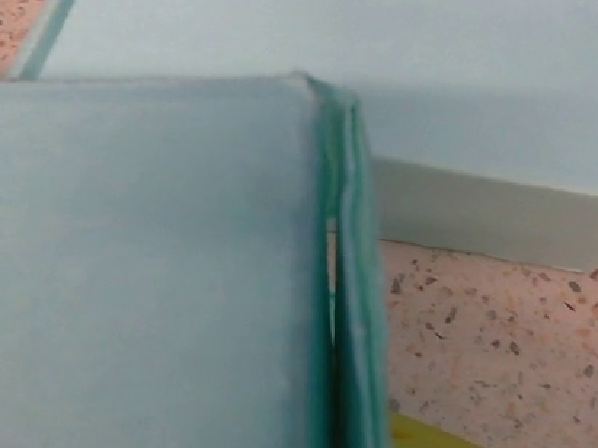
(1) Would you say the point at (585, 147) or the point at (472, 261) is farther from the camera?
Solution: The point at (472, 261)
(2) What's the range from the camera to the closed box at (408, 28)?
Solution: 13.5 centimetres
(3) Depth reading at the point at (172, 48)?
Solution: 13.8 centimetres
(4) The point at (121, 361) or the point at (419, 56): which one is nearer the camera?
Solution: The point at (121, 361)
